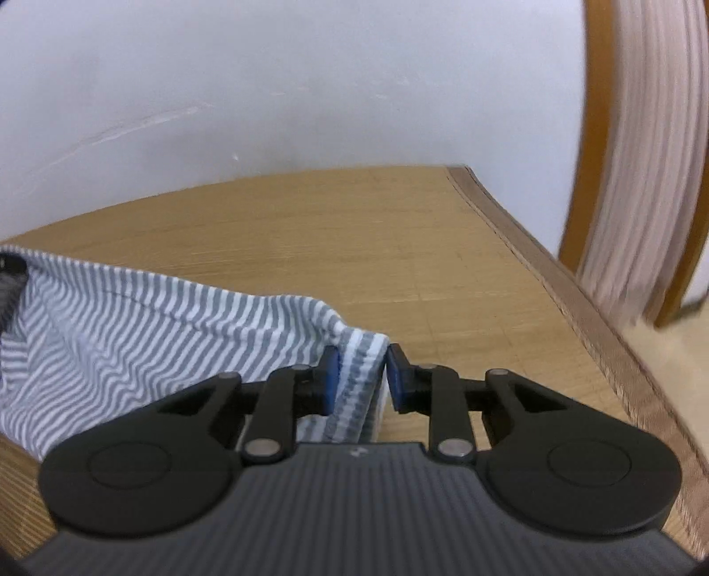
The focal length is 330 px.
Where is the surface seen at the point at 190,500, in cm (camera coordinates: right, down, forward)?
(-2.9, 3.3, 4.4)

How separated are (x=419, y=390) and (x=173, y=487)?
7.6cm

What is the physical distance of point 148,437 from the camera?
0.186 feet

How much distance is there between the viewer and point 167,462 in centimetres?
5.1

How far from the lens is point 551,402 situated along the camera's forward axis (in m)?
0.08

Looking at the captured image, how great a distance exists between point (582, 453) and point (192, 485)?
7.6 centimetres

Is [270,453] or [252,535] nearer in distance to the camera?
[252,535]

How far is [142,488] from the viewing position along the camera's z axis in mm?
43

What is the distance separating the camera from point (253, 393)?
0.09 m

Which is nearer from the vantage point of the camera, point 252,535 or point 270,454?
point 252,535

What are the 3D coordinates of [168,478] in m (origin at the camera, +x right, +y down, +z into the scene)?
(-0.036, 0.032, 0.047)

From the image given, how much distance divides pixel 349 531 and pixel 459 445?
0.099 ft

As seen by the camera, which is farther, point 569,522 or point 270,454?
point 270,454

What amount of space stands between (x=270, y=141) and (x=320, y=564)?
0.72m

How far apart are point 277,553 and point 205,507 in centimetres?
1.5

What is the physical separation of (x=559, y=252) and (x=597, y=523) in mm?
1043

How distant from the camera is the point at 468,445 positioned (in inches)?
2.40

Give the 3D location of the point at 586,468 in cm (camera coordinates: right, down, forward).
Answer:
(4.4, 3.2, 4.7)

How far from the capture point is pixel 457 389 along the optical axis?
0.294 ft

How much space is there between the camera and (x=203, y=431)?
63mm

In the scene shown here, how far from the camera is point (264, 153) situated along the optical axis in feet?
2.07
